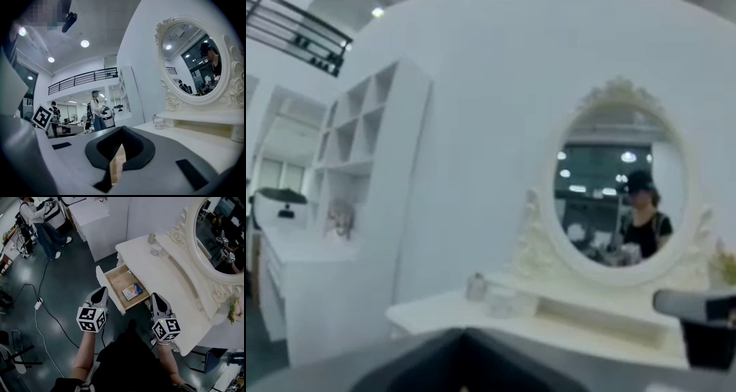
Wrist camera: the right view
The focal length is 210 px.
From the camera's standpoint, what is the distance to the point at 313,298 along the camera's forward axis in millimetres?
610

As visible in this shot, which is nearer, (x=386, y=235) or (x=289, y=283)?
(x=289, y=283)

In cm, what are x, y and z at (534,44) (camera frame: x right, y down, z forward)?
(22.8, -75.4, 94.9)

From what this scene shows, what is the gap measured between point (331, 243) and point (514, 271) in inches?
42.72

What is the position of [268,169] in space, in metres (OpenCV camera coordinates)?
(-3.421, -0.567, 2.204)

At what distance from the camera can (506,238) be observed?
0.796m

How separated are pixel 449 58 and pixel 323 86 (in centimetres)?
224.1

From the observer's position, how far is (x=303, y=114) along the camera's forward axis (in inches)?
92.28

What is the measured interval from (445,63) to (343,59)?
102.87 inches

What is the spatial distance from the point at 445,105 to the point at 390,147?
0.389m

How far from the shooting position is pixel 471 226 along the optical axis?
87.7cm

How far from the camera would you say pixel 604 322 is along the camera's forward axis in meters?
0.538

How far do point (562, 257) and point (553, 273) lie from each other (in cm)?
6.2

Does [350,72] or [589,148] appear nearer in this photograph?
[589,148]

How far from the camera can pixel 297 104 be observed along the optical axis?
6.897 feet

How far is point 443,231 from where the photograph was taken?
938 mm

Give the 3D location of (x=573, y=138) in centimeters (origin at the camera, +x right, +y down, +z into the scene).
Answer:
(30.5, -21.3, 75.6)

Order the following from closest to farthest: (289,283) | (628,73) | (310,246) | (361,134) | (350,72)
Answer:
(289,283) → (628,73) → (310,246) → (361,134) → (350,72)

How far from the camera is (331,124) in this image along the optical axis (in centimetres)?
132.2

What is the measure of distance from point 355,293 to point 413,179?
2.233 ft

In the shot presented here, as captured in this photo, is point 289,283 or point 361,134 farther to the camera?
point 361,134

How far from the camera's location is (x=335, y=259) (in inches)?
28.54

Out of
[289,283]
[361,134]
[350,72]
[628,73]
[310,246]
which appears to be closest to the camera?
[289,283]
